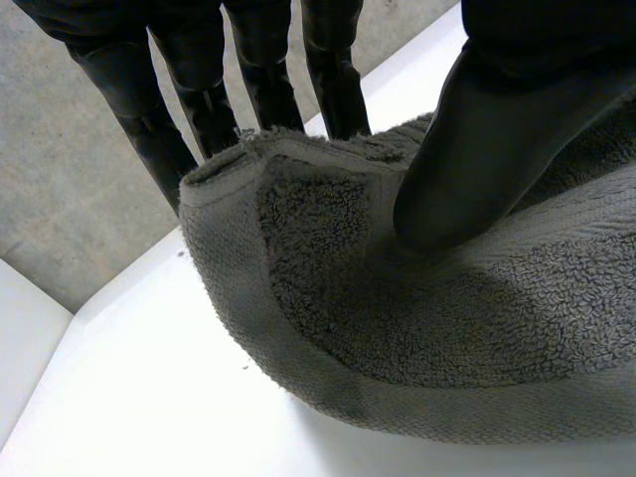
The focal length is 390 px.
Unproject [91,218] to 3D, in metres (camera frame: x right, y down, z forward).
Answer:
(-0.374, -0.039, 0.639)

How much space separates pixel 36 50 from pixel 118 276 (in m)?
0.36

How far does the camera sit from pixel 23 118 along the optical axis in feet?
1.88

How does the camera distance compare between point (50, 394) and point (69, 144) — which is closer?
point (50, 394)

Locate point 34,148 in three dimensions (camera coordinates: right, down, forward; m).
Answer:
(-0.432, -0.142, 0.586)

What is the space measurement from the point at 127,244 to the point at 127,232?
2.3 centimetres

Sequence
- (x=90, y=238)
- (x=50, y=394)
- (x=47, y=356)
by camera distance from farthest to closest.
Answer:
(x=90, y=238), (x=47, y=356), (x=50, y=394)

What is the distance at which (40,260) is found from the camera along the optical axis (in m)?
0.63

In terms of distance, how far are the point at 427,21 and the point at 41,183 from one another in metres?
0.72

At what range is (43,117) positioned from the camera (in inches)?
22.78

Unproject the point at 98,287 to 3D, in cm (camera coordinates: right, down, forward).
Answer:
(-37.9, 7.9, 66.8)

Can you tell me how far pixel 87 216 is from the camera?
0.64 m

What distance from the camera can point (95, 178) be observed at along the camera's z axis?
0.62 meters

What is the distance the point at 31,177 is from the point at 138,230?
17.1cm

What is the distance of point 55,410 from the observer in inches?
15.22

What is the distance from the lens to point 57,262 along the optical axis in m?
0.64

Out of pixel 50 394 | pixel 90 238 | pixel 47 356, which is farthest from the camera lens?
pixel 90 238

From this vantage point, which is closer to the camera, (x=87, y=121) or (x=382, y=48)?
(x=87, y=121)

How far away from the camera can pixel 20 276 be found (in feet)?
2.00

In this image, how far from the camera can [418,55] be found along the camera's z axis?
1.986ft

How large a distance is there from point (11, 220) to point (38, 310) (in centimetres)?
14.9

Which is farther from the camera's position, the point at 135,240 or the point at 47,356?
the point at 135,240

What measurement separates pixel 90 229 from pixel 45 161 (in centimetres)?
12.1
